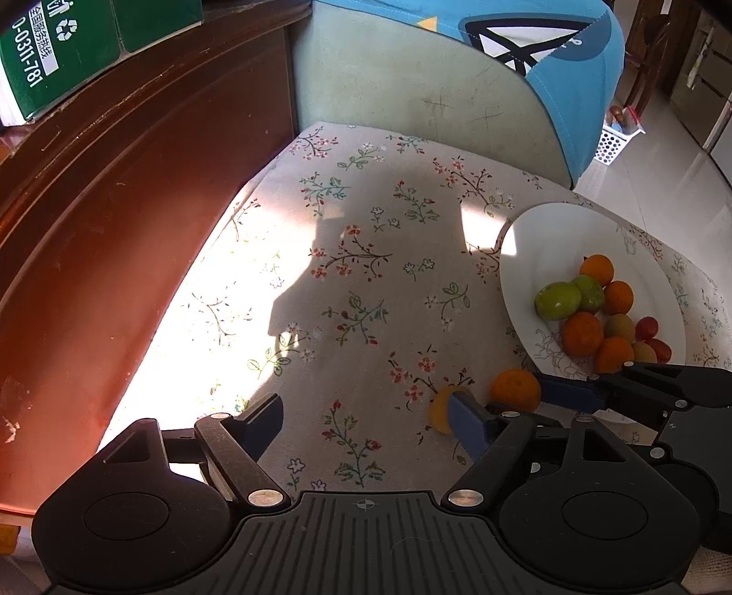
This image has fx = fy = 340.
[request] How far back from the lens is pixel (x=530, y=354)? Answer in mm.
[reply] 206mm
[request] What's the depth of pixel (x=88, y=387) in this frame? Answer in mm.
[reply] 166mm
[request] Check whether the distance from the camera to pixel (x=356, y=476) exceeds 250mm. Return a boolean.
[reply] false
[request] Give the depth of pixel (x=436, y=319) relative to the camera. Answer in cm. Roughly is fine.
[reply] 23cm
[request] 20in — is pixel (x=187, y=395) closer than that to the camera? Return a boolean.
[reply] true
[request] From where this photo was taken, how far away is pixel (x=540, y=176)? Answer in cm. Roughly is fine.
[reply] 30cm
